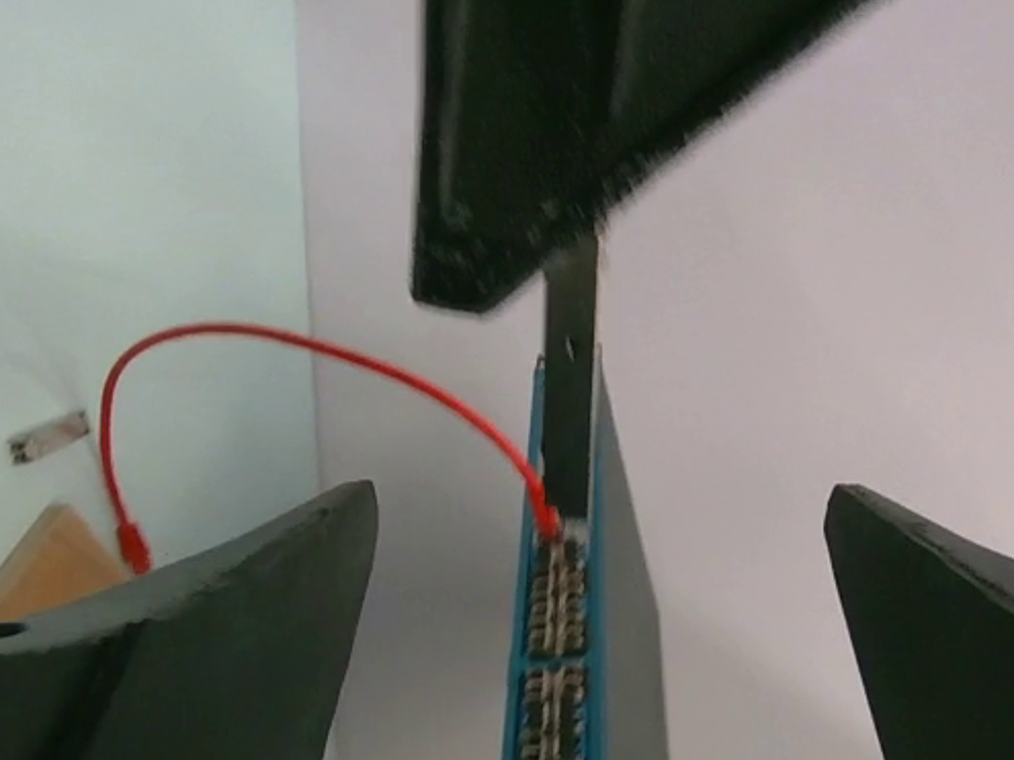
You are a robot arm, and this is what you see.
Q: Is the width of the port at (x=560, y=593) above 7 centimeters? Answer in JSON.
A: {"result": false}
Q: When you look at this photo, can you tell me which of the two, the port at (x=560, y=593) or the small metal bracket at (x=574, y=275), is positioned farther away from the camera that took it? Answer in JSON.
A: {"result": "port"}
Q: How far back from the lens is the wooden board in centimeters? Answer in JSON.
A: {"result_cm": 43.1}
